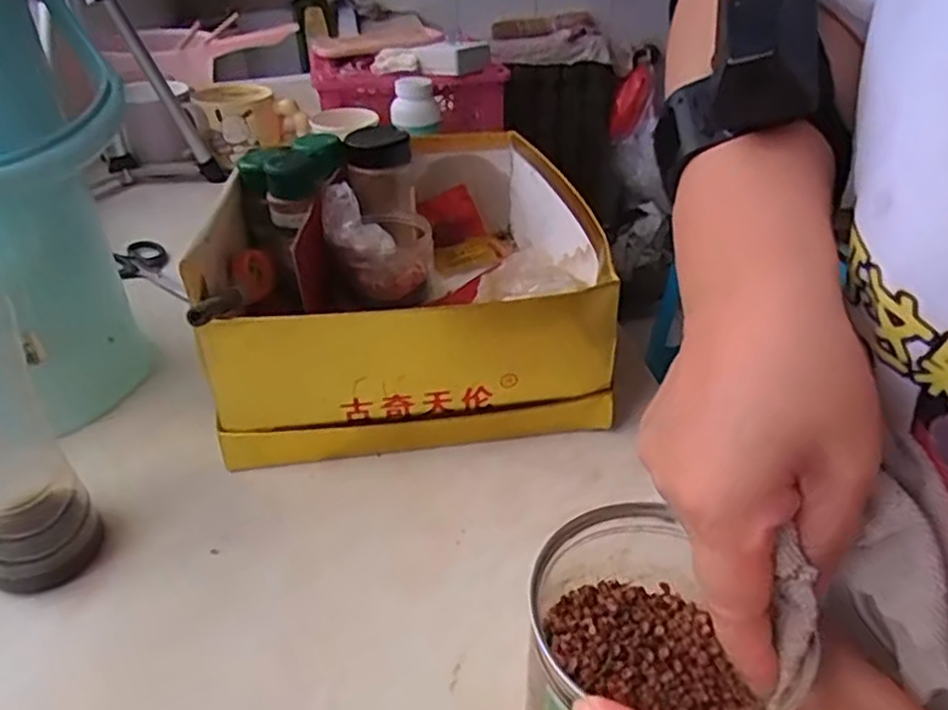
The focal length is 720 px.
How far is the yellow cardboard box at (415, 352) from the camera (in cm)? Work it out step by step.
Edges: (179, 274), (618, 276)
Real size ≈ 32.9 cm
Apparent size = √((618 − 179)² + (276 − 274)²) = 439 px
Distance from the camera = focal length × real size / apparent size = 720 × 32.9 / 439 = 54.0 cm
